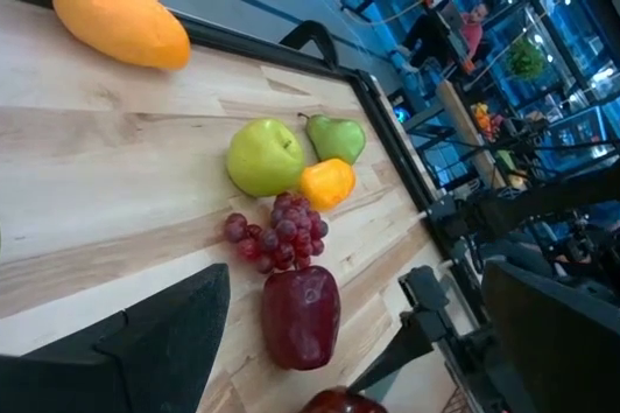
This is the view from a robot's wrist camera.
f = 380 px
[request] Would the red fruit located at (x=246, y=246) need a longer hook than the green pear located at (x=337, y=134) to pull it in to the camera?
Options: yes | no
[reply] no
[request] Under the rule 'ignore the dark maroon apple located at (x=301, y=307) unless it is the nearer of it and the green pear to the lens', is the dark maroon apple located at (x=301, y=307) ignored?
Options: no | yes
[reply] no
